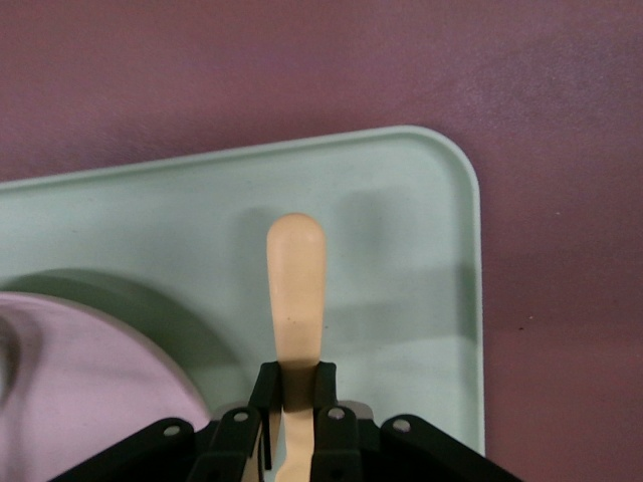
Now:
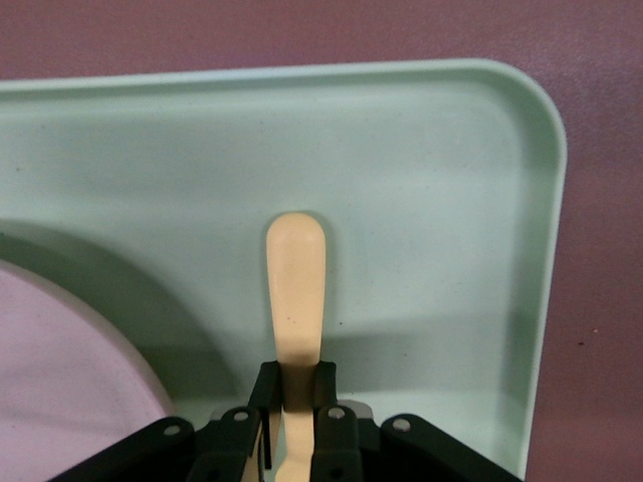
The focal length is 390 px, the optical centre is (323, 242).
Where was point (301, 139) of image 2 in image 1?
[281, 192]
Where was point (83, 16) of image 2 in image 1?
[114, 118]
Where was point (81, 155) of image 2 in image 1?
[120, 217]
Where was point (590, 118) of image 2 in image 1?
[500, 156]
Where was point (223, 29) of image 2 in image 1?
[215, 118]
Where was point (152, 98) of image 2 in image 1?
[168, 172]
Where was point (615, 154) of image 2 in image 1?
[524, 181]
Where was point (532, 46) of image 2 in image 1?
[448, 108]
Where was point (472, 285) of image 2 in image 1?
[425, 290]
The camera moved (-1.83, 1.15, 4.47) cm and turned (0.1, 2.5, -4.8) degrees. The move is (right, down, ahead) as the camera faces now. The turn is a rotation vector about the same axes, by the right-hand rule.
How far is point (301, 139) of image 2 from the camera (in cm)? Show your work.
In image 1: (281, 192)
Lens distortion: small
Without the rotation = (281, 192) rotated by (-0.1, -2.5, 4.8) degrees = (268, 188)
Parallax in y = 188 − 139 = 49 px
Pixels from centre = 188 − 242 = -54 px
Depth = (focal length × move down − pixels from centre × move ahead) / parallax = (390 × 1.15 − (-54) × 4.47) / 49 = (448.5 − (-241.38)) / 49 = 689.88 / 49 = 14.1 cm
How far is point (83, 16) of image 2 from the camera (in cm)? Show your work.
In image 1: (114, 118)
Lens distortion: small
Without the rotation = (114, 118) rotated by (-0.1, -2.5, 4.8) degrees = (103, 98)
Parallax in y = 98 − 16 = 82 px
Pixels from centre = 98 − 242 = -144 px
Depth = (focal length × move down − pixels from centre × move ahead) / parallax = (390 × 1.15 − (-144) × 4.47) / 82 = (448.5 − (-643.68)) / 82 = 1092.18 / 82 = 13.3 cm
